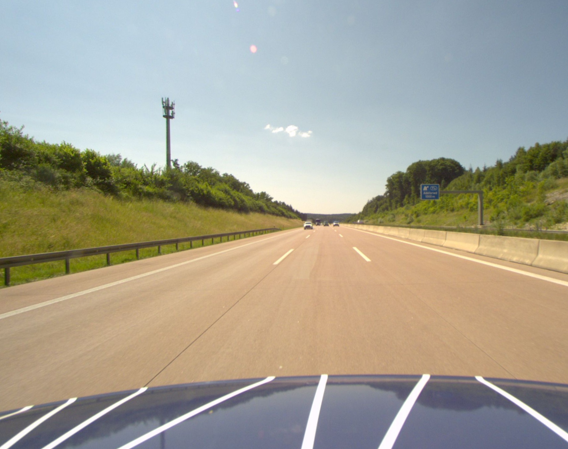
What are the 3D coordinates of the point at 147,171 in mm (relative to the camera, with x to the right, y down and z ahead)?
(-19453, -7780, 47504)

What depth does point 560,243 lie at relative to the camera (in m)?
7.51

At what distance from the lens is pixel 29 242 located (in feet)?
49.3

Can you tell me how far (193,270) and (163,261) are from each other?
4033 mm

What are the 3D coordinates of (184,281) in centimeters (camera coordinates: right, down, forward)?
(-283, 170, 937)

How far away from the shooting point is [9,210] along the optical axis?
17.2 meters

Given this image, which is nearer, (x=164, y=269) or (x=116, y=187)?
(x=164, y=269)

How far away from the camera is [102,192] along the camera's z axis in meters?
29.0

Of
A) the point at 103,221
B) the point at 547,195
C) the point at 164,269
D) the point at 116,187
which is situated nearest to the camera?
the point at 164,269

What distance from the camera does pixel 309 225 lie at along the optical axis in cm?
6513

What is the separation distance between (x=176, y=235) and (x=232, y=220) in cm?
2449

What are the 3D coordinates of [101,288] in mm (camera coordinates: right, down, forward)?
(-4873, 1764, 9051)

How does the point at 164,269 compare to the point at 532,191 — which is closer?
the point at 164,269

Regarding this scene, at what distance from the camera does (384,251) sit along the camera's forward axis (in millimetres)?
14695

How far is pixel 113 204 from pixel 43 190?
645 centimetres

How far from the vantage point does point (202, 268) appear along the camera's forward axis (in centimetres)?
1208

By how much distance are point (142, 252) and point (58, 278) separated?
7.82m

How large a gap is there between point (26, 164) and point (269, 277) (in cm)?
2313

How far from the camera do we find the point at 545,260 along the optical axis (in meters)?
7.67

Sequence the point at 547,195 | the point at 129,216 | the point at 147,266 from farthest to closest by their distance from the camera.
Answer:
the point at 547,195 → the point at 129,216 → the point at 147,266

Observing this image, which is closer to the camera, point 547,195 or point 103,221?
point 103,221

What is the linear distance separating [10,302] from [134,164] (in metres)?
40.6

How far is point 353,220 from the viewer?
72.8 meters
